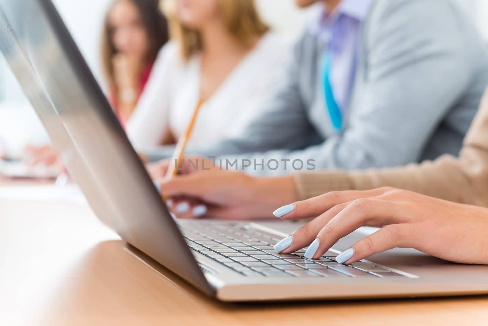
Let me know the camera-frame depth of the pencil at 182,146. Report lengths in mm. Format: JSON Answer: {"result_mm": 654}
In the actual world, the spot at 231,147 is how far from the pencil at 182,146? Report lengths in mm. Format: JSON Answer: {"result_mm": 309}
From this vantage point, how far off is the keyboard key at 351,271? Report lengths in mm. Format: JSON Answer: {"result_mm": 376}
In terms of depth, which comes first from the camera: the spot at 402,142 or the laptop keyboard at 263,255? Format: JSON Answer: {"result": "laptop keyboard at 263,255"}
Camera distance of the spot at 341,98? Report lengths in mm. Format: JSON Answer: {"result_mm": 864}
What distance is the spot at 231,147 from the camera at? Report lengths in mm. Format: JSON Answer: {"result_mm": 961}
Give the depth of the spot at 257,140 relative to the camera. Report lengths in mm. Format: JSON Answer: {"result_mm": 972}
